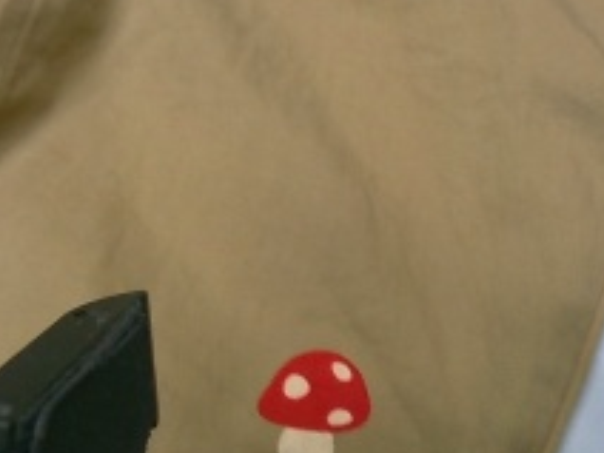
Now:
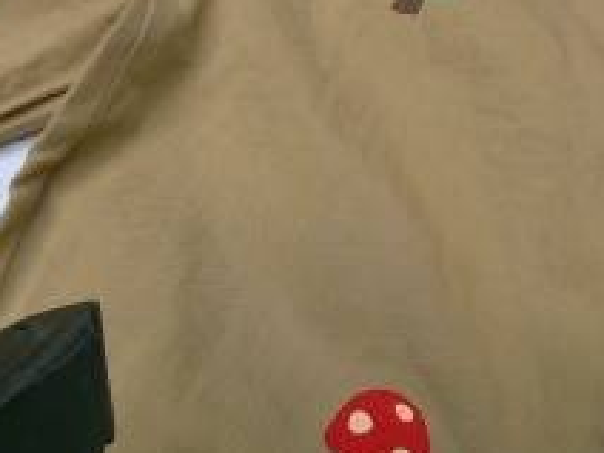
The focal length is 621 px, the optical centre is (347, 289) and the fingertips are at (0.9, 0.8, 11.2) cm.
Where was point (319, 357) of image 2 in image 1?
[250, 323]
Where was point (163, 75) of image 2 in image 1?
[72, 45]
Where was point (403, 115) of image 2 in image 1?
[327, 61]
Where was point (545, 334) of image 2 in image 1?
[485, 276]
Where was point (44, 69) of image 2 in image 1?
out of view
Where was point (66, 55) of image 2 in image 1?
out of view
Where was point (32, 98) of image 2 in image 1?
out of view
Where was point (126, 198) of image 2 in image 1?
[41, 178]
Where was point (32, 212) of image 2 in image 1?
out of view
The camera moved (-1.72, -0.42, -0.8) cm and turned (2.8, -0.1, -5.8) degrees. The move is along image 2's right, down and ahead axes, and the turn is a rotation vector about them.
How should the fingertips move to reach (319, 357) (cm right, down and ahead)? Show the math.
Match in image 1: (250, 323)
Lens distortion: small
With the camera's turn undone = (250, 323) rotated by (-2.8, 0.1, 5.8) degrees = (246, 344)
Parallax in x = 246 − 319 = -73 px
Pixels from centre = 246 − 347 = -101 px
Depth = (focal length × move right − pixels from centre × move ahead) ÷ parallax = (621 × (-1.72) − (-101) × (-0.8)) ÷ (-73) = (-1068.12 − 80.8) ÷ (-73) = -1148.92 ÷ (-73) = 15.7 cm
Right of the camera = (x − centre x) × depth ÷ focal length = (319 − 347) × 15.7 ÷ 621 = -0.7 cm
Down from the camera = (y − centre y) × depth ÷ focal length = (357 − 289) × 15.7 ÷ 621 = 1.7 cm
Offset = (right, down, depth) − fingertips = (-0.7, 1.7, 15.7) − (0.9, 0.8, 11.2) = (-1.6, 0.9, 4.5) cm
Between the fingers? no
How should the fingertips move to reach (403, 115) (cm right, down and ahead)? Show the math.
Match in image 1: (327, 61)
Lens distortion: small
With the camera's turn undone = (327, 61) rotated by (-2.8, 0.1, 5.8) degrees = (350, 94)
Parallax in x = 350 − 403 = -53 px
Pixels from centre = 350 − 347 = 3 px
Depth = (focal length × move right − pixels from centre × move ahead) ÷ parallax = (621 × (-1.72) − 3 × (-0.8)) ÷ (-53) = (-1068.12 − (-2.4)) ÷ (-53) = -1065.72 ÷ (-53) = 20.1 cm
Right of the camera = (x − centre x) × depth ÷ focal length = (403 − 347) × 20.1 ÷ 621 = 1.8 cm
Down from the camera = (y − centre y) × depth ÷ focal length = (115 − 289) × 20.1 ÷ 621 = -5.6 cm
Offset = (right, down, depth) − fingertips = (1.8, -5.6, 20.1) − (0.9, 0.8, 11.2) = (0.9, -6.4, 8.9) cm
Between the fingers? no
